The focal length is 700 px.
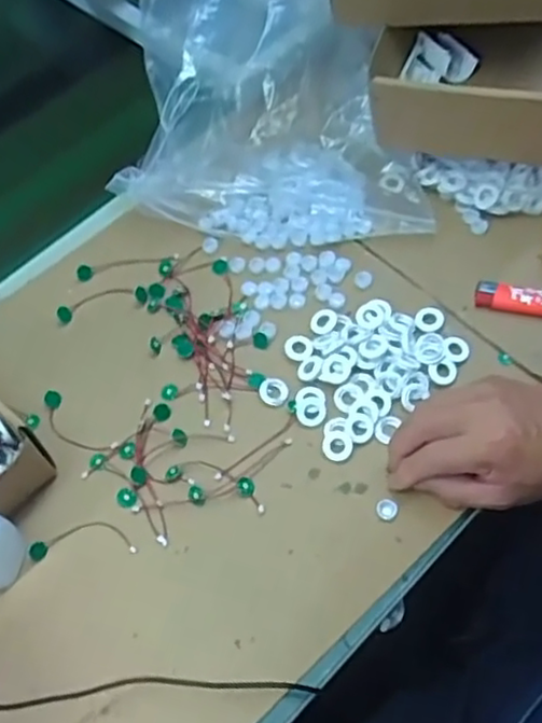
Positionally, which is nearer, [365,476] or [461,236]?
[365,476]

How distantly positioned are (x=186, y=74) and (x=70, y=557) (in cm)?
42.5

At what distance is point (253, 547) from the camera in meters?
0.49

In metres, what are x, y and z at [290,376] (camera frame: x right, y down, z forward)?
(0.016, 0.015, 0.567)

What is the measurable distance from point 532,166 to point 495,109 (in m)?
0.08

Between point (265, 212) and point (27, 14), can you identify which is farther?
point (27, 14)

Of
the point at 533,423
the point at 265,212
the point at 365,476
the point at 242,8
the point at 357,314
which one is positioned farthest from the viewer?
the point at 242,8

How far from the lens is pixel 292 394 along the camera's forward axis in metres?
0.56

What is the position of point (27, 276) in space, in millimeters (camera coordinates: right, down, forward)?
(-220, -73, 643)

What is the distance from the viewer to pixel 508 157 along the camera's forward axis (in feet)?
2.04

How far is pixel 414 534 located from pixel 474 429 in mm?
91

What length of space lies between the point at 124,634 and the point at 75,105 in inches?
21.95

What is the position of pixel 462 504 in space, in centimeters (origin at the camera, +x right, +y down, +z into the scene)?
(13.8, 10.5, 49.2)

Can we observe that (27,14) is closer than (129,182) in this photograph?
No

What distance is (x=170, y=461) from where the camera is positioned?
20.87 inches

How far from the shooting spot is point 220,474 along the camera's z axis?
1.721 feet

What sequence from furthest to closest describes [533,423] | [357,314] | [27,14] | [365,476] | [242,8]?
[27,14] → [242,8] → [357,314] → [365,476] → [533,423]

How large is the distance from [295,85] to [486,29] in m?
0.18

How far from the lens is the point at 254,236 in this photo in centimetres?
64.3

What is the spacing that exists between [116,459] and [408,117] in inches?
14.94

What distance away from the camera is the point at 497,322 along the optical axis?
581 mm

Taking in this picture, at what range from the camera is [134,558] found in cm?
49.4

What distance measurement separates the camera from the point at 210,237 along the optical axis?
64.6cm
